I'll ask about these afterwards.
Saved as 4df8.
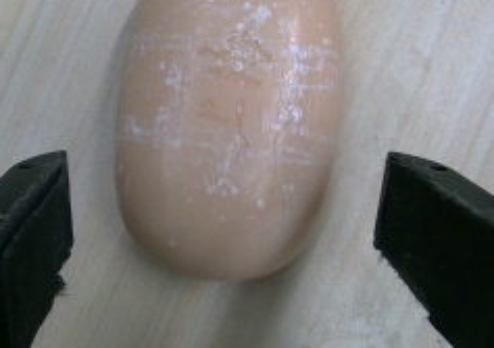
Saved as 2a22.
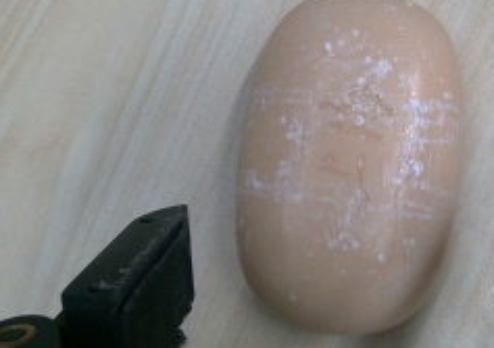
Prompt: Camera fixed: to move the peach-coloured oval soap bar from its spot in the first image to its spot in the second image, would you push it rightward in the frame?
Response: Yes

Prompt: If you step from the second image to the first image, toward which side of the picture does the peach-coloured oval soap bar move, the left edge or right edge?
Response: Left edge

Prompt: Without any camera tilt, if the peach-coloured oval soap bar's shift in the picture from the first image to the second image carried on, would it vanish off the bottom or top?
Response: Bottom

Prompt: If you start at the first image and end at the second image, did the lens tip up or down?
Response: Up

